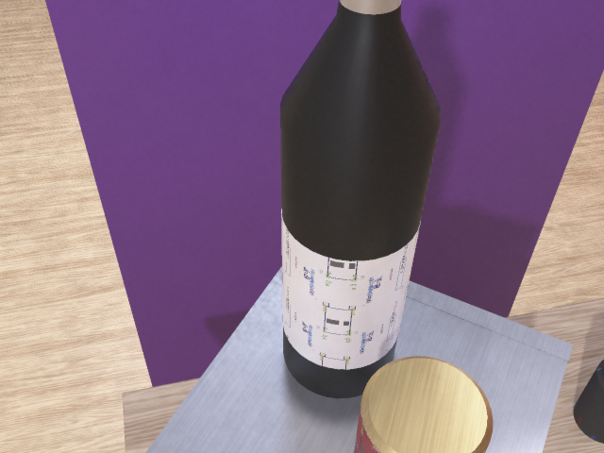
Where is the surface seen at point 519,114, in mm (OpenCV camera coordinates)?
(343, -176, 1044)

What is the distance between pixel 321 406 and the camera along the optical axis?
493 millimetres

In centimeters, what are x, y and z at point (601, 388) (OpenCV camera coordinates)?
(31.5, 17.0, 69.5)

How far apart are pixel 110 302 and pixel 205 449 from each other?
139.7 cm

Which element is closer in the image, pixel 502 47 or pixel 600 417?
pixel 600 417

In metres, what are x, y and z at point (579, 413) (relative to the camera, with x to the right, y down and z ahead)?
(0.313, 0.211, 0.745)

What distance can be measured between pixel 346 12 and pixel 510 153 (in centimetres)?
85.2

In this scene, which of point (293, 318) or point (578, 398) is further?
point (578, 398)

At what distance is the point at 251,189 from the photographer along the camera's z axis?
3.349 feet

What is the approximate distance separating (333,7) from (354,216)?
54.8 cm

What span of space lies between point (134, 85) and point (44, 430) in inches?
39.90

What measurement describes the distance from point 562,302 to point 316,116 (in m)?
1.656

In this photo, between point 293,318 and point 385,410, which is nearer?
point 385,410

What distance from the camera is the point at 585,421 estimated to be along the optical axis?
737mm

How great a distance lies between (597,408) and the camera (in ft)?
2.332

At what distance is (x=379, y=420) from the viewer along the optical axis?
36.5 cm

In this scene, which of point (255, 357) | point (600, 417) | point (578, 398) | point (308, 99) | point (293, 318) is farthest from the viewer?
point (578, 398)

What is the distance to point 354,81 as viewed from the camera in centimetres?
32.2

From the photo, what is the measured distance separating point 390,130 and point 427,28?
2.022 feet

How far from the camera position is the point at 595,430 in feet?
2.398

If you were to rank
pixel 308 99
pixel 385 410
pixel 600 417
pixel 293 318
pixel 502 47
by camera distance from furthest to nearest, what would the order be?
pixel 502 47
pixel 600 417
pixel 293 318
pixel 385 410
pixel 308 99

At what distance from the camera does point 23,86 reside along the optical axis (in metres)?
2.509

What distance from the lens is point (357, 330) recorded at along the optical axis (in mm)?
437
